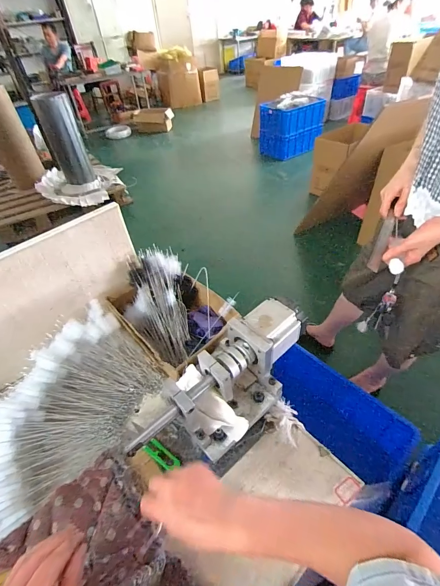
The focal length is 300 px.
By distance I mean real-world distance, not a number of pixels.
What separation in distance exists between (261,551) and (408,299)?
673 mm

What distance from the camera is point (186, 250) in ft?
7.46

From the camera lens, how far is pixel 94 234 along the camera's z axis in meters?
0.64

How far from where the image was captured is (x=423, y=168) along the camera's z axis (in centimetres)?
63.7

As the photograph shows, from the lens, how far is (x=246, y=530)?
0.31 metres

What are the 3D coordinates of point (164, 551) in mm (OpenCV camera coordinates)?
(-79, 372, 429)

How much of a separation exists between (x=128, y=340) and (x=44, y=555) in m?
0.40

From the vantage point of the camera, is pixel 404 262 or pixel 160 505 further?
pixel 404 262

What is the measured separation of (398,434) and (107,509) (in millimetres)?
905

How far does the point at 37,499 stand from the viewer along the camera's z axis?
0.48 m

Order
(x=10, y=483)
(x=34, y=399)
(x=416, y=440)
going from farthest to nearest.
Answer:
(x=416, y=440)
(x=34, y=399)
(x=10, y=483)

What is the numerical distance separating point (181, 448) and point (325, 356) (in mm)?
1113

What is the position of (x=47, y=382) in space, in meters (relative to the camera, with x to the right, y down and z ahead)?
(-0.343, 0.178, 0.595)

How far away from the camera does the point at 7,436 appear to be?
0.51 metres

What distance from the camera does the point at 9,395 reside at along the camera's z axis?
567 millimetres

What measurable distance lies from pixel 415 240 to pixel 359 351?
879mm

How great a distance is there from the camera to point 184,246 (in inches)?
90.64

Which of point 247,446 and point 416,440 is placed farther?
point 416,440

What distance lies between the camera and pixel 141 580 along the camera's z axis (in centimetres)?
41.0

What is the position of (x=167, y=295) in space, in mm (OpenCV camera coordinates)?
(-120, 5, 686)

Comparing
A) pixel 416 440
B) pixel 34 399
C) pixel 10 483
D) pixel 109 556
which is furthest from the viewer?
pixel 416 440

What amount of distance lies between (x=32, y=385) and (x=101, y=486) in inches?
9.94

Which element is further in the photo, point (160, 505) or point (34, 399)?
point (34, 399)
